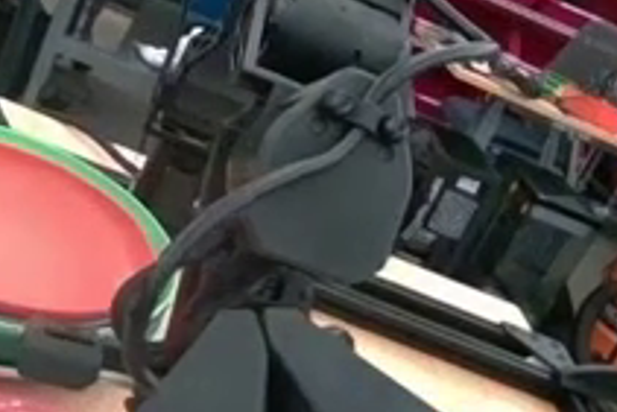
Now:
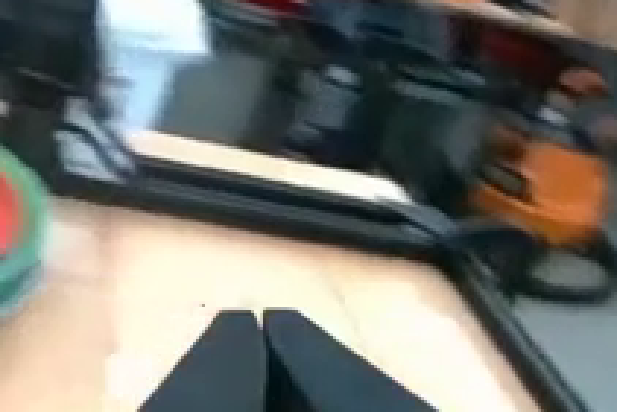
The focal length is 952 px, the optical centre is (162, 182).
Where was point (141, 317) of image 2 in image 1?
hidden
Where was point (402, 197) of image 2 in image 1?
[523, 323]
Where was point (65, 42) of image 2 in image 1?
[221, 111]
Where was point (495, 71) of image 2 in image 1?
out of view
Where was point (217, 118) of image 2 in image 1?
hidden
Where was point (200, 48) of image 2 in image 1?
hidden
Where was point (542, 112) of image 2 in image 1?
out of view
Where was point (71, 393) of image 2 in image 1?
out of view
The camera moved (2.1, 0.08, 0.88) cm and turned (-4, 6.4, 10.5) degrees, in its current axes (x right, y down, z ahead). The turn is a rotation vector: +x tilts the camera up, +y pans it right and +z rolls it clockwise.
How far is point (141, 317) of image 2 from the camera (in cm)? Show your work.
Same point in image 1: hidden, so can't triangulate
Estimated depth ≈ 60.3 cm
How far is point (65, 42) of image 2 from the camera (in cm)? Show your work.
Same point in image 1: (221, 111)
Lens distortion: small
With the camera's turn undone = (221, 111) rotated by (4, -6.4, -10.5) degrees = (95, 44)
Parallax in x = 95 − 65 = 30 px
Pixels from centre = 95 − 162 = -67 px
Depth = (focal length × move right − pixels from centre × move ahead) ÷ parallax = (952 × 2.1 − (-67) × 0.88) ÷ 30 = (1999.2 − (-58.96)) ÷ 30 = 2058.16 ÷ 30 = 68.6 cm
